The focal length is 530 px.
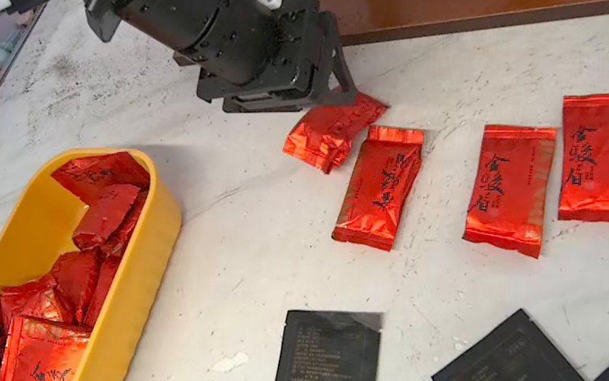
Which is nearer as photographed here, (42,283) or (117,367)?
(117,367)

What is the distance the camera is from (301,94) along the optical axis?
37.6 cm

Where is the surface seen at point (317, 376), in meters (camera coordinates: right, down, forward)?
(0.010, 0.130, 0.390)

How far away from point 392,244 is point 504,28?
22.7 cm

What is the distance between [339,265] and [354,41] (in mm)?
230

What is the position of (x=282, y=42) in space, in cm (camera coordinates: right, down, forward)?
(-1.5, -9.6, 37.8)

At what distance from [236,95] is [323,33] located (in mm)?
77

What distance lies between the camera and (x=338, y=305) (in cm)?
41.8

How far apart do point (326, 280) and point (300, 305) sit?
28 millimetres

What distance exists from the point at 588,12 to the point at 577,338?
0.27 m

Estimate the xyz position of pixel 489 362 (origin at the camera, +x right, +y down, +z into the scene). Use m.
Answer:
(0.127, 0.110, 0.355)

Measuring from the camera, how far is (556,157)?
41.2 cm

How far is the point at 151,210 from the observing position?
457mm

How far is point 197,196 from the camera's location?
528 millimetres

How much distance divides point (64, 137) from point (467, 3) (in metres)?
0.49

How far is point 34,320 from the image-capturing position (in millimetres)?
459

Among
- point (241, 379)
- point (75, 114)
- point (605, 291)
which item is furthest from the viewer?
point (75, 114)

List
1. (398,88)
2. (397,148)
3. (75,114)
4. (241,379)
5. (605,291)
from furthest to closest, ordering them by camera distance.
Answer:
(75,114) → (398,88) → (397,148) → (241,379) → (605,291)

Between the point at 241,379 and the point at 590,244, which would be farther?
the point at 241,379

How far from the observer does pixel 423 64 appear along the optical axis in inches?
19.99

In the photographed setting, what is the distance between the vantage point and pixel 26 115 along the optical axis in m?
0.71

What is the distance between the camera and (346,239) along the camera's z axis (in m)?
0.43

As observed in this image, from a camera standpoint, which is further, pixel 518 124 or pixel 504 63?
pixel 504 63
